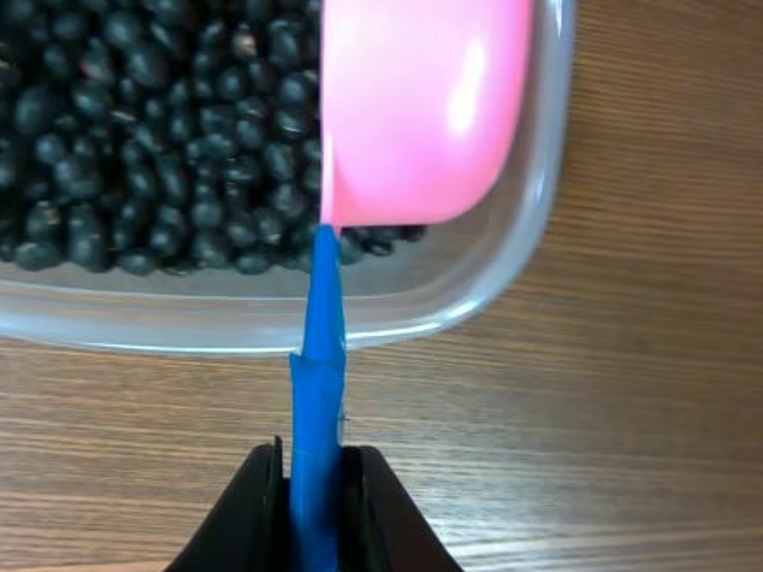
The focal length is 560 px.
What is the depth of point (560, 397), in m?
0.229
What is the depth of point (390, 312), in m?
0.128
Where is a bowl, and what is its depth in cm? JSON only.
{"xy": [207, 312], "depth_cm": 12.0}
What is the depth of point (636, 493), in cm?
24.4
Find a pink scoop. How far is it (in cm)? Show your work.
Position in the image: (424, 16)
Edge pixels: (322, 92), (522, 92)
Size in the image = 522 - 322 = 200 px
Physical size ≈ 3.8 cm
Distance from the camera = focal length × physical size / size in the image = 560 × 3.8 / 200 = 10.6 cm
